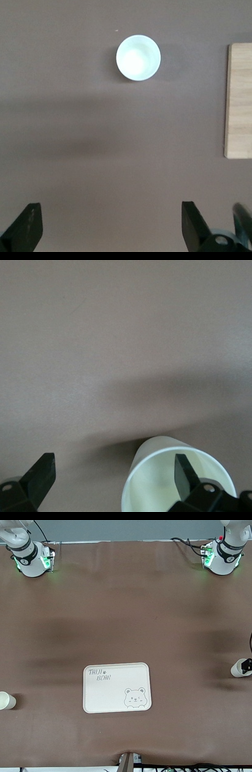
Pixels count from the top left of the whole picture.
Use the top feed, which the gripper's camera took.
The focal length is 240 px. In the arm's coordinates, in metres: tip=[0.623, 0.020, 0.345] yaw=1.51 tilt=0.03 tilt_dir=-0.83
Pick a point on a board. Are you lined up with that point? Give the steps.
Board: pixel (242, 100)
Going straight down, the gripper lands at: (124, 124)
Gap right in the picture ~ 0.244 m
Gap up in the picture ~ 0.051 m
Picture right, in the arm's axes = (cos(yaw), sin(yaw)) = (cos(1.51), sin(1.51)) = (0.061, 0.998)
Picture up, in the arm's axes = (-sin(yaw), cos(yaw)) = (-0.998, 0.061)
Move = gap right * picture right + gap up * picture up = 0.244 * (0.061, 0.998) + 0.051 * (-0.998, 0.061) = (-0.036, 0.247) m
Goal = tip + move = (0.623, 0.020) + (-0.036, 0.247) = (0.587, 0.267) m
Length of the move = sqrt((-0.036)**2 + 0.247**2) = 0.250 m
Lined up (within 0.02 m)? 0.250 >= 0.02, so no
